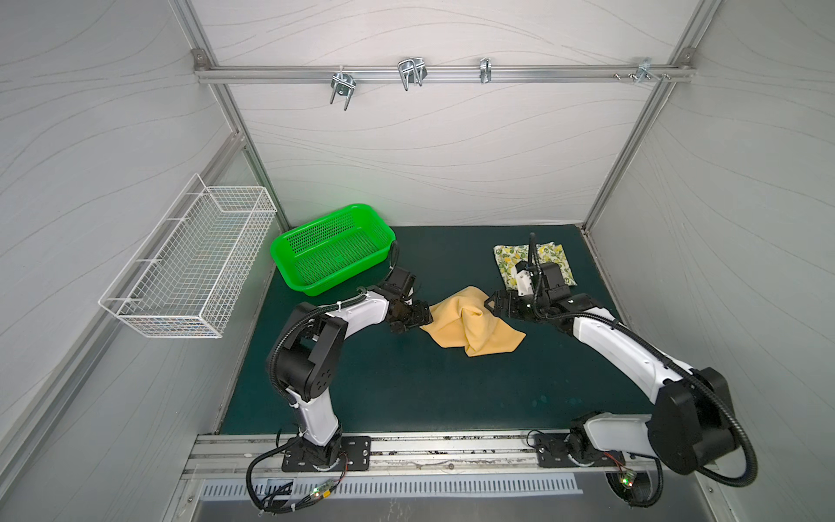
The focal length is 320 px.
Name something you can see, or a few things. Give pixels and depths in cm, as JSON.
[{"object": "front aluminium base rail", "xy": [424, 457], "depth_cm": 75.5}, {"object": "white vent strip", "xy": [554, 484], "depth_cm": 71.7}, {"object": "white wire basket", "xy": [208, 241], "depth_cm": 76.5}]
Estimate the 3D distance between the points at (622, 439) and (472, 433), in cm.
33.9
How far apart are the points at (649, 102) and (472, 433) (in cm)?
102.5
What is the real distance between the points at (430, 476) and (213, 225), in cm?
80.0
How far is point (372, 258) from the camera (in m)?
1.015
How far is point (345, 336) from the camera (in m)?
0.506
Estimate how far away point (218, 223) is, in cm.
80.4
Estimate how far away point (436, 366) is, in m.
0.900
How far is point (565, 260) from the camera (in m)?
1.126
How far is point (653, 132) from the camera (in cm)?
93.8
